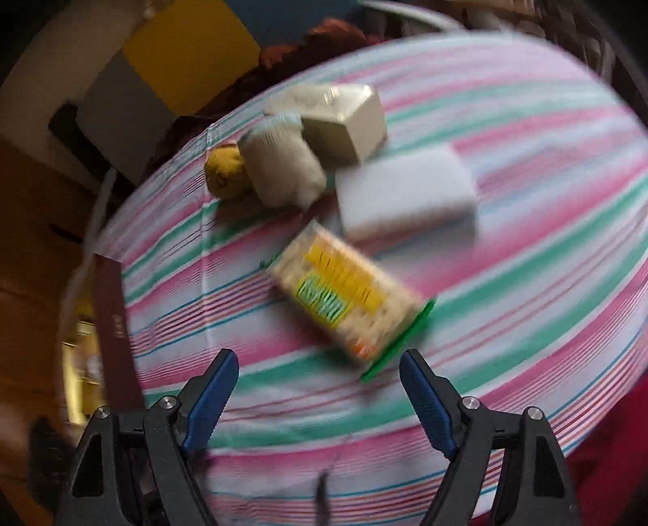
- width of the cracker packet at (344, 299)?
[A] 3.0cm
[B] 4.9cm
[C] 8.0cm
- B
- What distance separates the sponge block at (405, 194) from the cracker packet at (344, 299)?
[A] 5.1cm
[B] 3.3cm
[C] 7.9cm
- C
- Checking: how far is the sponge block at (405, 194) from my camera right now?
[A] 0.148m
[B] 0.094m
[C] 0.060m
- A
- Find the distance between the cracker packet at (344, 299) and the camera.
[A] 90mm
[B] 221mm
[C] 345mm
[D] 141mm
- D
